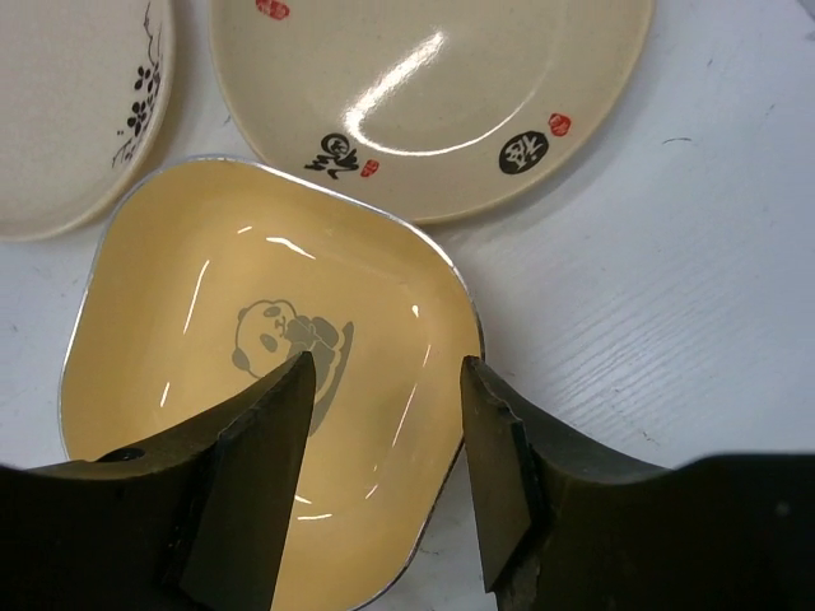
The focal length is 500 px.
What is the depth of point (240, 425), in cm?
9.0
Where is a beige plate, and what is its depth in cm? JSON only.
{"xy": [433, 89], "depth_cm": 18.0}
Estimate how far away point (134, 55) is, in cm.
20.2
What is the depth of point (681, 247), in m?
0.169
